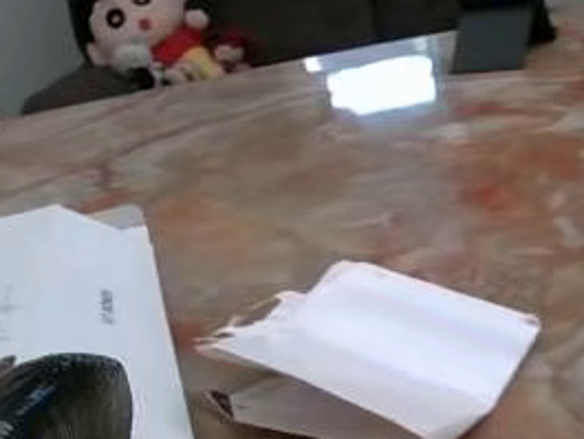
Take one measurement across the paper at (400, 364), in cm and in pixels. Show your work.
Real span ≈ 10.3 cm
Opposite edges: (228, 326), (503, 388)
Span in the image = √((503 − 228)² + (388 − 326)²) = 282 px
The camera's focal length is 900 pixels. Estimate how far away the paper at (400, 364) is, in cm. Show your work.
Distance = focal length × real span / span in the image = 900 × 10.3 / 282 = 32.9 cm
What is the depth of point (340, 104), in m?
0.751
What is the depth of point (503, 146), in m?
0.569
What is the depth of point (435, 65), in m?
0.827
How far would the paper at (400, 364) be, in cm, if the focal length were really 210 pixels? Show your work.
Distance = focal length × real span / span in the image = 210 × 10.3 / 282 = 7.7 cm
